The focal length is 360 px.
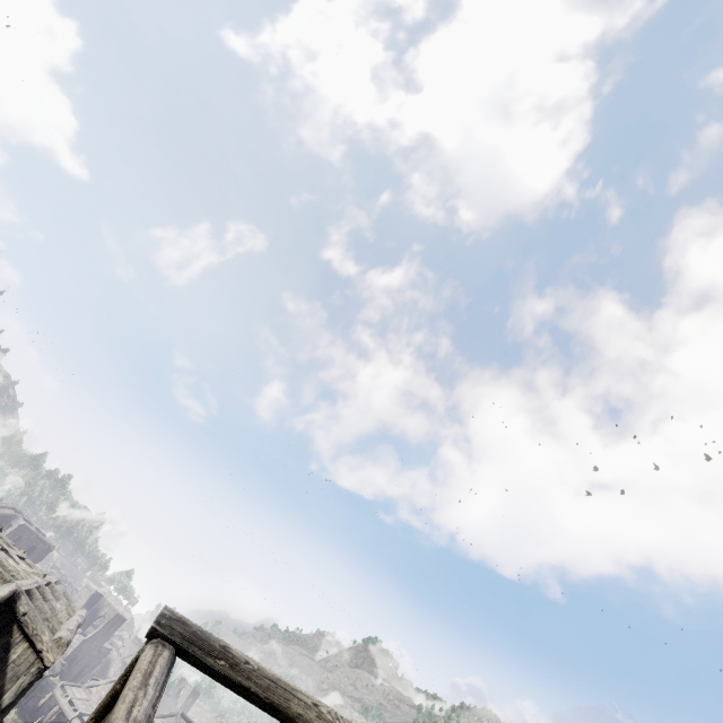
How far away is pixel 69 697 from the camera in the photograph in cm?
3306

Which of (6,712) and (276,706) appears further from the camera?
(6,712)

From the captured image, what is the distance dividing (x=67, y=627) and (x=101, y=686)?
119 feet

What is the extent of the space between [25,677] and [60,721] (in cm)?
3851

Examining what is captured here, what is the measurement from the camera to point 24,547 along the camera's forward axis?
44375 mm

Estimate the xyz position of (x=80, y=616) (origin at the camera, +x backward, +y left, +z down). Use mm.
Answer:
(-15398, 11958, 10851)

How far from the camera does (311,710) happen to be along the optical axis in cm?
555

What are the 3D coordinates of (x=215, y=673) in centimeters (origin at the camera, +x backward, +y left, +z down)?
(-536, 217, 463)

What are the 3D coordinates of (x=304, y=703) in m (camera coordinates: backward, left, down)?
(-5.57, 0.88, 5.26)

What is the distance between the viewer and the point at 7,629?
33.8 feet

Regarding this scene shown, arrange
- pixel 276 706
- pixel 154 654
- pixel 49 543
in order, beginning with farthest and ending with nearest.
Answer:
1. pixel 49 543
2. pixel 276 706
3. pixel 154 654

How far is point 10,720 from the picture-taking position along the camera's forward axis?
30.2 metres

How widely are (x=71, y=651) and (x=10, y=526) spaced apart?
62.5 ft

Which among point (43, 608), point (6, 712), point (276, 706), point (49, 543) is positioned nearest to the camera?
point (276, 706)

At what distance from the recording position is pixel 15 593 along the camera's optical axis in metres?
10.5

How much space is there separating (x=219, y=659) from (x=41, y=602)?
1179 centimetres

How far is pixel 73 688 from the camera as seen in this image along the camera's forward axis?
34812mm

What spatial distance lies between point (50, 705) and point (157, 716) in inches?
430

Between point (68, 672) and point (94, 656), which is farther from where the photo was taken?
point (94, 656)

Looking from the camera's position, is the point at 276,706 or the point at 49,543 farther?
the point at 49,543

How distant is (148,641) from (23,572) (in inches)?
493

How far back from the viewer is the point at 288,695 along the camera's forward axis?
554cm

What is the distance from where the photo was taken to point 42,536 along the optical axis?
4584 centimetres
